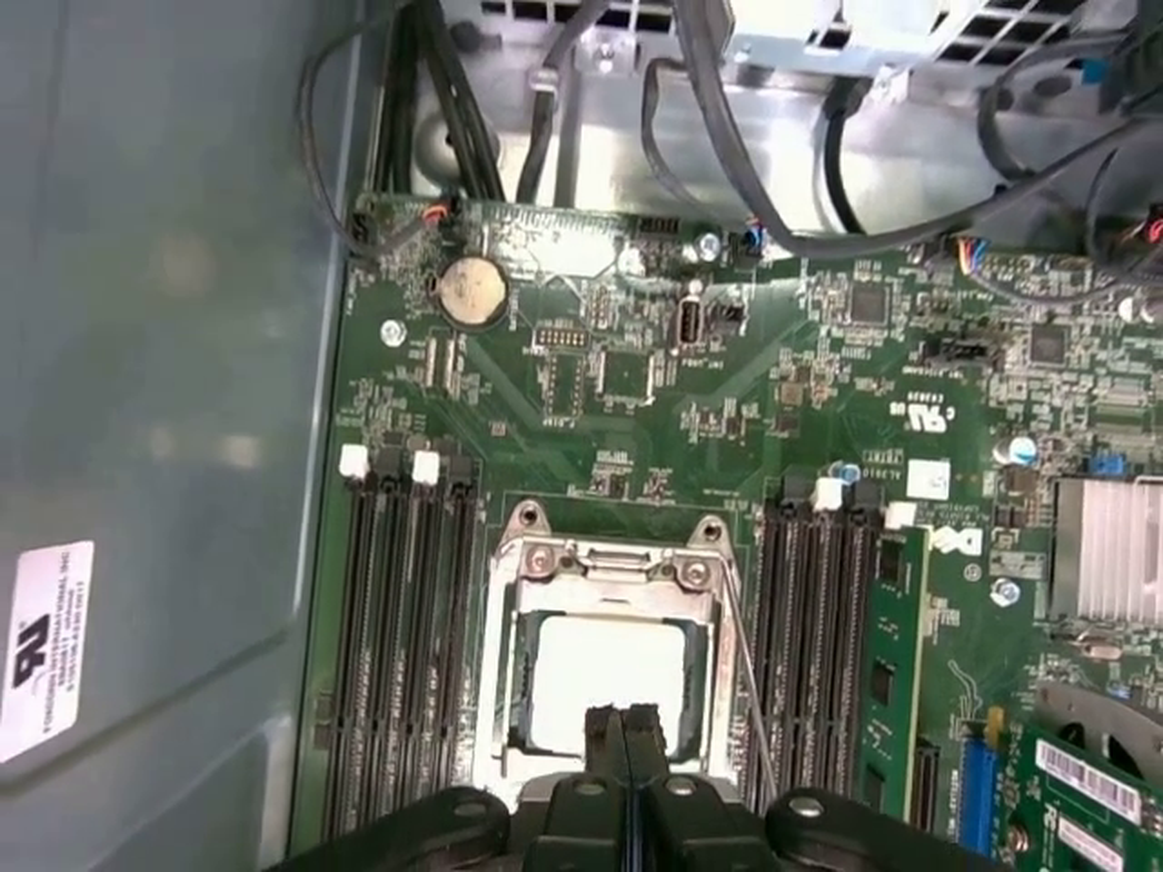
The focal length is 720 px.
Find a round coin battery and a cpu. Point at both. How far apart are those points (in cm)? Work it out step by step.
Round coin battery: at (477, 286), depth ≈ 21.7 cm
Cpu: at (607, 674), depth ≈ 20.9 cm
Offset across the image ≈ 12.1 cm
Depth offset = 21.7 − 20.9 = 0.8 cm
Total distance = √(offset across the image² + depth offset²) = √(12.1² + 0.8²) = 12.1 cm
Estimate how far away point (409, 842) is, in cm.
9.3
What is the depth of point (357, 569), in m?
0.214
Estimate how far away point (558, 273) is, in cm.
22.3
